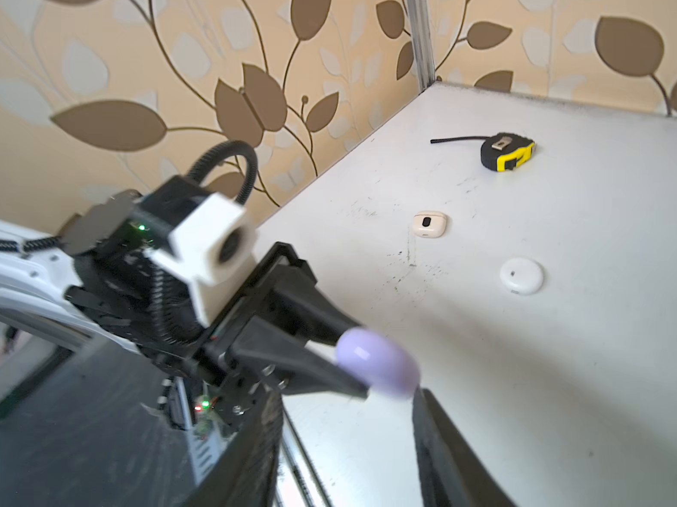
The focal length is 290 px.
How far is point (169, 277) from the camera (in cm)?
17.5
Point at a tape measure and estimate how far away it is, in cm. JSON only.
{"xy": [507, 149], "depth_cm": 49.0}
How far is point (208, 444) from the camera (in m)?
0.393
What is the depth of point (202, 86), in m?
0.536
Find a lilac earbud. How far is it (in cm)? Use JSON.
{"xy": [372, 357], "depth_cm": 15.9}
